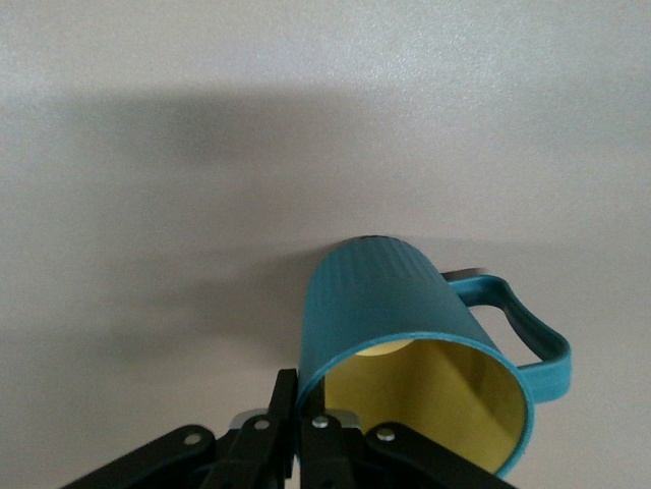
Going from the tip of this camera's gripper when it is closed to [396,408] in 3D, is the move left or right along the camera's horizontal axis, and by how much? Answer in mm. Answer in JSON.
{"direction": "right", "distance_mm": 44}

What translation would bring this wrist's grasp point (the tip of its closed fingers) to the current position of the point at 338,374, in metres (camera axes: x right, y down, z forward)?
(0.016, 0.007, 0.042)

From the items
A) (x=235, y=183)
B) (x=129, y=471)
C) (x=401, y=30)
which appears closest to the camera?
(x=129, y=471)

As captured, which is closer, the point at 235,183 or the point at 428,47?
the point at 428,47

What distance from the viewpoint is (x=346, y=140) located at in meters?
0.186

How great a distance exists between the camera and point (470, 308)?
8.54 inches

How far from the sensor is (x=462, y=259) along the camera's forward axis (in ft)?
0.683

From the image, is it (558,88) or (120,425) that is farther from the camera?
(120,425)

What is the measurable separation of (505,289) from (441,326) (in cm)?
8.6

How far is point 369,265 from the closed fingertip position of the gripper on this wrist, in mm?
59

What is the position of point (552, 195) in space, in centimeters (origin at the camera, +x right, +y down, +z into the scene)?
(11.2, -2.5, 19.5)

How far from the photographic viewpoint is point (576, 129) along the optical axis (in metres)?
0.184

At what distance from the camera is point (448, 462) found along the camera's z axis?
9.7cm

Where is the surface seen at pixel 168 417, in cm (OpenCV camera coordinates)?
(-10.1, 10.9, 24.8)

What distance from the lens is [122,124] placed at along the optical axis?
183 millimetres

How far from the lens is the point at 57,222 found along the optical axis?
0.659 feet

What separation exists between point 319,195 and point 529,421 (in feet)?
0.420

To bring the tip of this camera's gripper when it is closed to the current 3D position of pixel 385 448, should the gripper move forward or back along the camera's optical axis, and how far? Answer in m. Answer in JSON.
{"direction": "back", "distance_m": 0.060}

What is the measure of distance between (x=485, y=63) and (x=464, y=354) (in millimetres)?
131

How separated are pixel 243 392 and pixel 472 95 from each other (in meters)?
0.207

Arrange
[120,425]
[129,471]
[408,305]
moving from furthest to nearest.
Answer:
[120,425], [408,305], [129,471]

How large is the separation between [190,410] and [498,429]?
18.4cm

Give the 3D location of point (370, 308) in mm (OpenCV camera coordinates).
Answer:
(15, 21, 136)

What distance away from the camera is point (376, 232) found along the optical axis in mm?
203

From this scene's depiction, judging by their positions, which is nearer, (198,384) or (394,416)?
(394,416)

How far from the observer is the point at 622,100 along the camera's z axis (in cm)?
17.9

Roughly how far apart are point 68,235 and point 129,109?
2.99 inches
